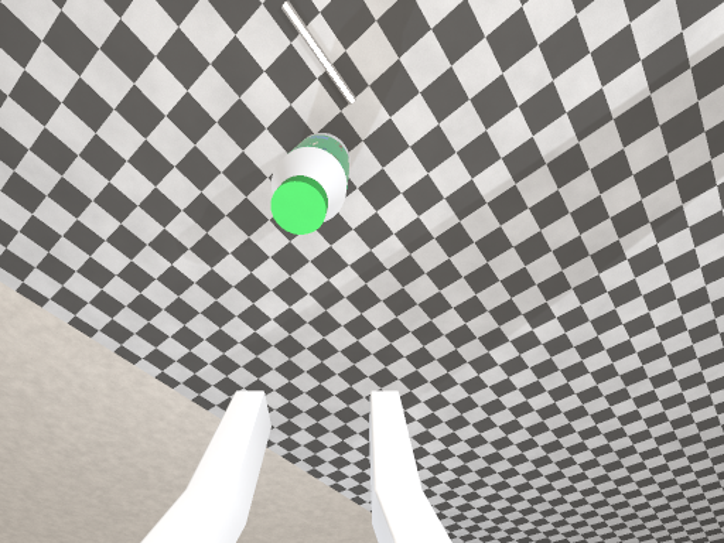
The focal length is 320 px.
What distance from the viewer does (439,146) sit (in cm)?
27.6

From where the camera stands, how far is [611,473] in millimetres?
538

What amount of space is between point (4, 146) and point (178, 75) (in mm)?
175

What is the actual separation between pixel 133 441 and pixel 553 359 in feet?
7.451

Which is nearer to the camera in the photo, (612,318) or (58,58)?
(58,58)

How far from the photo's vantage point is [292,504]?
2175mm

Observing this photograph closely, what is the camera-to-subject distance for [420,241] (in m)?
0.321

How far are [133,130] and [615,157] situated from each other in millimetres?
421

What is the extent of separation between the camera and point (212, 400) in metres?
0.444

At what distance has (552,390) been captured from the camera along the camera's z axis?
43.4 centimetres

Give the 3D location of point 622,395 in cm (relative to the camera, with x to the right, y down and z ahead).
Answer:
(36.3, 17.2, 43.9)

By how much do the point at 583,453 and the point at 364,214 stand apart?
53.7cm

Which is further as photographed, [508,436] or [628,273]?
[508,436]

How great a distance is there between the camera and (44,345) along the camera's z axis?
4.732 feet

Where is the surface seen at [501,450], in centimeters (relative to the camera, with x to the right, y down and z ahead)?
(22.3, 28.6, 50.5)

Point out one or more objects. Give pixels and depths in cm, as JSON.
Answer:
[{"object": "bottle", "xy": [306, 194], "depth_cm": 16.7}]

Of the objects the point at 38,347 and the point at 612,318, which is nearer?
the point at 612,318

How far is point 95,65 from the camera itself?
246 mm
